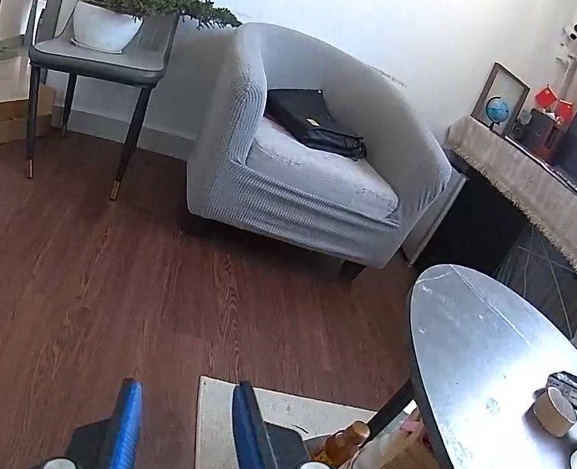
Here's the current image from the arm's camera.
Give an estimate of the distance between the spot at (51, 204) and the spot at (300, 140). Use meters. 0.772
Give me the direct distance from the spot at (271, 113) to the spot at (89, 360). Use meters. 0.985
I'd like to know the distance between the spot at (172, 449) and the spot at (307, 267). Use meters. 0.828
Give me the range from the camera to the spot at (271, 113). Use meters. 1.369
